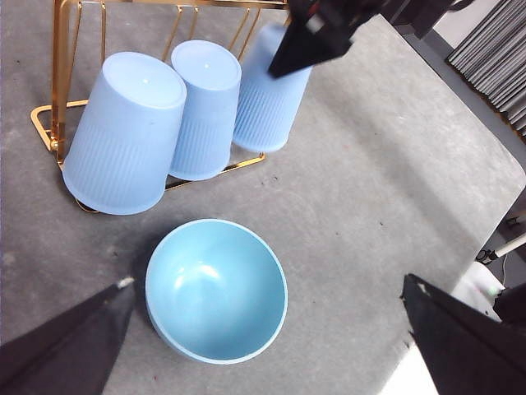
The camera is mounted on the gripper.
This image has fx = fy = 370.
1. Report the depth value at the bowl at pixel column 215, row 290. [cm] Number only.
35.0
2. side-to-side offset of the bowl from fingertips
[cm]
5.1 left
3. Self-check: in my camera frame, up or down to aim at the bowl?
down
